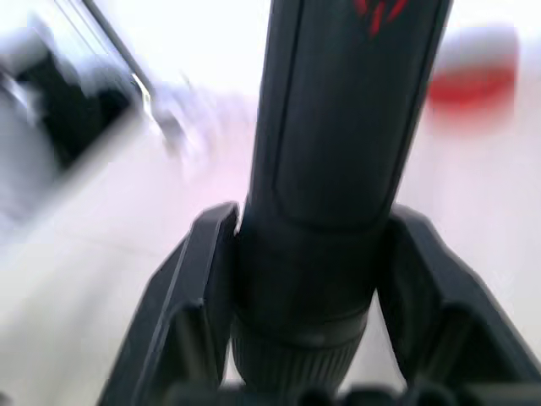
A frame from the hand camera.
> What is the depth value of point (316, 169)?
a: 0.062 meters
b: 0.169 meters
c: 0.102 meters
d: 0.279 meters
a
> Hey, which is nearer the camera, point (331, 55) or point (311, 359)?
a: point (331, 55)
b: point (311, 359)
a
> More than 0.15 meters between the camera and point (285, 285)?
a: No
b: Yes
a
